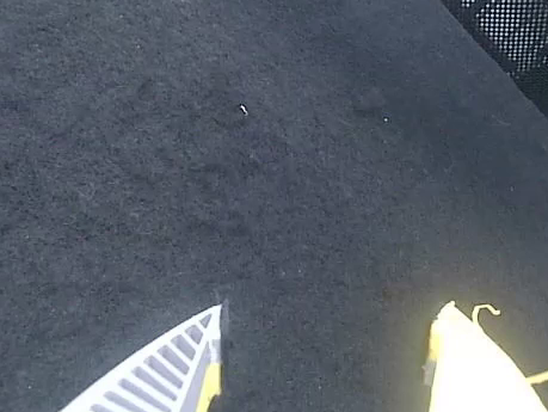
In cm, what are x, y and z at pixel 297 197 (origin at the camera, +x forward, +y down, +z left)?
(25.1, -0.4, -1.1)

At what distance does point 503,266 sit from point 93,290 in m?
0.218

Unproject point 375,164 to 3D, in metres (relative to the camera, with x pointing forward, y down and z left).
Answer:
(0.288, -0.022, -0.054)

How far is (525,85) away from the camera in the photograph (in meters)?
0.536

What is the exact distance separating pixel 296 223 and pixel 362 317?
50mm

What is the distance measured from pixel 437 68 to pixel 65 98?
0.808ft

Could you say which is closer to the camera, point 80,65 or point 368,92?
point 80,65

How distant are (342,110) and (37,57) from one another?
152 mm

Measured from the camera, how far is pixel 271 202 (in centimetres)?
24.2

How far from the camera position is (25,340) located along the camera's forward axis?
16.9 centimetres

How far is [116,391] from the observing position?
0.092 m

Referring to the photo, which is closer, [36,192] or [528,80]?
[36,192]

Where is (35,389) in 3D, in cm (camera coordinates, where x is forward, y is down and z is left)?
(16.4, 5.6, 7.2)

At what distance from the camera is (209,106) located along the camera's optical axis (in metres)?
0.252

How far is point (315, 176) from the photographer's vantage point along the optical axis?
0.863 ft

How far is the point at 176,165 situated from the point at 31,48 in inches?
2.91

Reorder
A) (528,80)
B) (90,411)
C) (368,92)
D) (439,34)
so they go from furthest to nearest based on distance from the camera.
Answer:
(528,80), (439,34), (368,92), (90,411)

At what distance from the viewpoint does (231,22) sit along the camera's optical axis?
0.289 m

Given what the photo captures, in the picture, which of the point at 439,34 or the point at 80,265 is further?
the point at 439,34

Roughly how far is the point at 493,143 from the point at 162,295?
0.251 metres

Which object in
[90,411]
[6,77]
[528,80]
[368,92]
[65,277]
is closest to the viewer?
[90,411]

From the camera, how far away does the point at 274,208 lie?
241 millimetres

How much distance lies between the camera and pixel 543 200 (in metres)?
0.350
